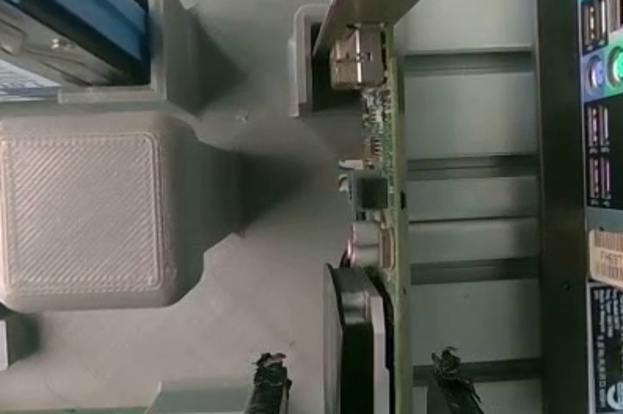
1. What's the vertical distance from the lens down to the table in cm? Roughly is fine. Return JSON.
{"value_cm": 23}
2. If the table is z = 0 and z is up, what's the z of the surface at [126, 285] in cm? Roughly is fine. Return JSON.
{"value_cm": 14}
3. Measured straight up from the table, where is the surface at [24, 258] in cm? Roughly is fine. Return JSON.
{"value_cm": 14}
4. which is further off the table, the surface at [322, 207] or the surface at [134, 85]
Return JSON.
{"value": "surface at [134, 85]"}
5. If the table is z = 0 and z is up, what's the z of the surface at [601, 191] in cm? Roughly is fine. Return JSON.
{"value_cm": 3}
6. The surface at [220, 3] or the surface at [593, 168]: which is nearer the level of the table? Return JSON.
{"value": "surface at [220, 3]"}
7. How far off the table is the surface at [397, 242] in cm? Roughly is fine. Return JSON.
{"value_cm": 8}
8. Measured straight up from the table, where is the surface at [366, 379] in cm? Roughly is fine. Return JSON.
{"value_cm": 8}
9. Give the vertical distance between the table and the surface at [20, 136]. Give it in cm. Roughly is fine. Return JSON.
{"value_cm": 14}
